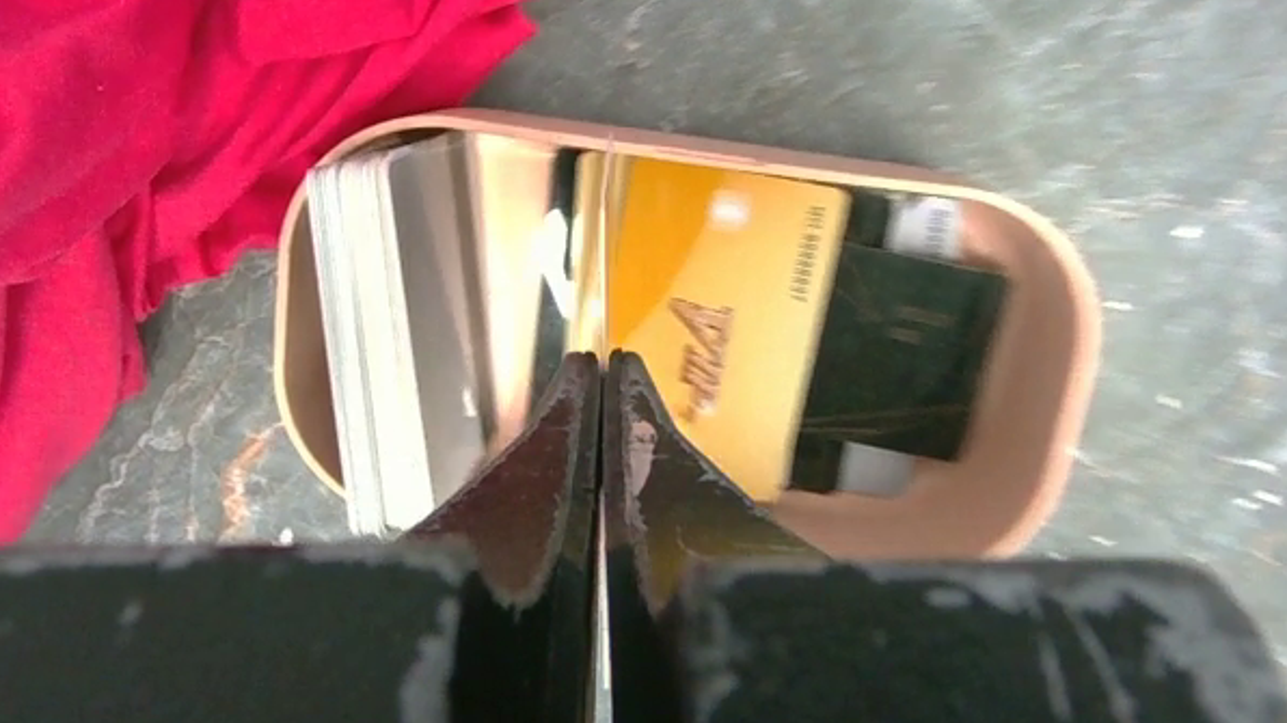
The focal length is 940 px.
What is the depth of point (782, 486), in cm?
25.2
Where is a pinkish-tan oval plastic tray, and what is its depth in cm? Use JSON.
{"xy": [972, 508], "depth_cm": 23.6}
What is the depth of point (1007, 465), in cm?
23.4
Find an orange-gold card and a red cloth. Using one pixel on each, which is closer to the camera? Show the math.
Orange-gold card: at (724, 249), depth ≈ 23.2 cm
Red cloth: at (44, 42), depth ≈ 17.3 cm
Depths: 17.3 < 23.2
Closer to the camera: red cloth
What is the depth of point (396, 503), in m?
0.210
